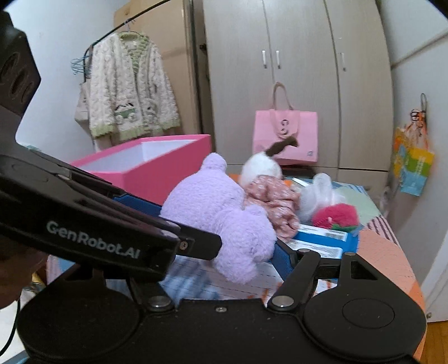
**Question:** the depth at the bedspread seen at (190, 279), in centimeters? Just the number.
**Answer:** 20.5

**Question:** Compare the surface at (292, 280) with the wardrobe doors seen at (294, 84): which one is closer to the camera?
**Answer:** surface at (292, 280)

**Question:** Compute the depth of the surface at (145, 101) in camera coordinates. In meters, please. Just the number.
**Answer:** 1.039

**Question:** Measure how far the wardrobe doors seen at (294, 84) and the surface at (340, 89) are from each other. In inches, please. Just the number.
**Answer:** 10.1

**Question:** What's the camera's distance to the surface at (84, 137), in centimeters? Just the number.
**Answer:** 131.9

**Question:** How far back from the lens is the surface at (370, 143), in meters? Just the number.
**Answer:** 0.897

